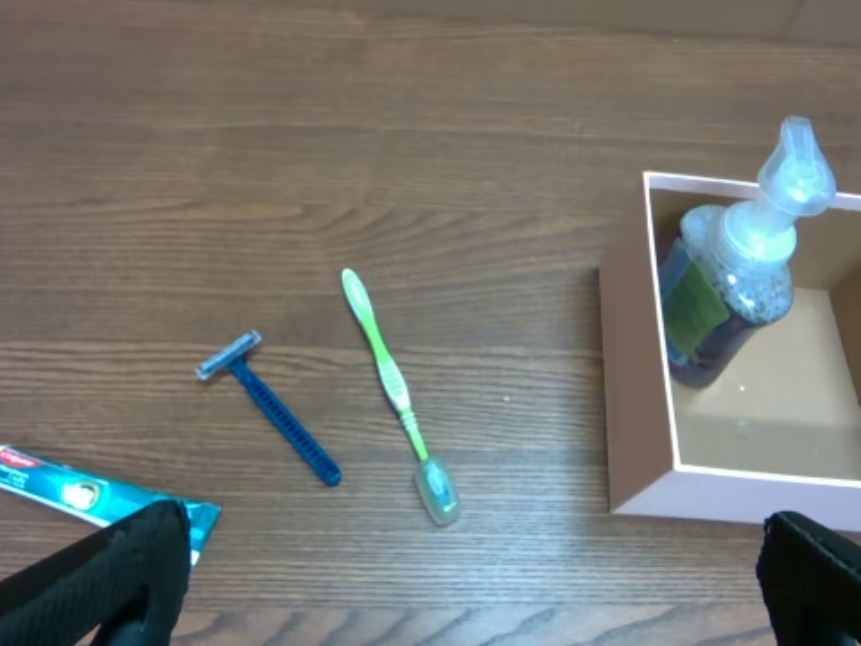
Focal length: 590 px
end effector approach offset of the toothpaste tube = 169 millimeters
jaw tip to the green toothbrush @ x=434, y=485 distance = 246 millimeters
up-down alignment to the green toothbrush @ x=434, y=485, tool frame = down 157 millimeters
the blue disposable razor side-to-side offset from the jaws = left 156 millimeters
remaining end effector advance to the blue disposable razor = 248 millimeters
